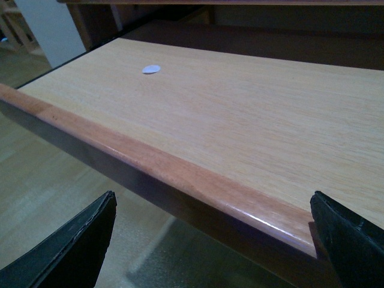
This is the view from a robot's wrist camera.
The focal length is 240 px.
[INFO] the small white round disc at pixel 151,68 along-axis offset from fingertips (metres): 0.259
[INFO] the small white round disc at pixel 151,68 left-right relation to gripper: left
